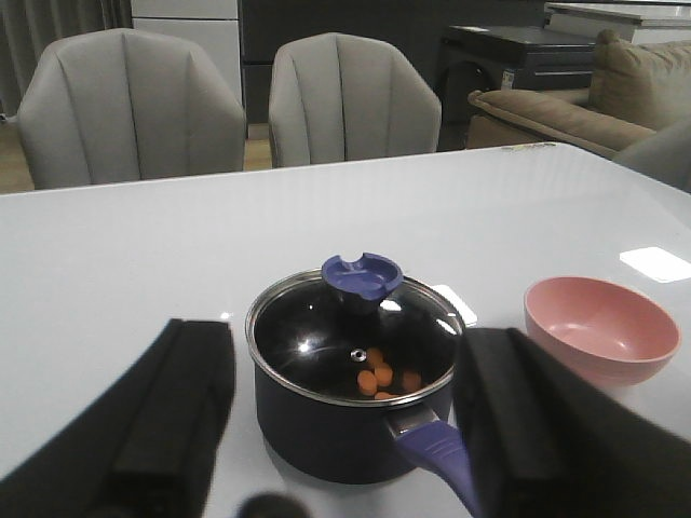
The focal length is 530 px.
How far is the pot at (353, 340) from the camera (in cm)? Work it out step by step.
Actual size ~ 16.0 cm
Edges: (349, 262), (366, 483)
Size in pixels = sqrt((366 - 349)**2 + (483 - 262)**2) = 222 px
Distance from the camera = focal length * actual size / size in pixels = 530 * 16.0 / 222 = 38.2 cm
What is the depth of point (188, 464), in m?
0.08
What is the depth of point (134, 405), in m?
0.08
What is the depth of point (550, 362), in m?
0.10
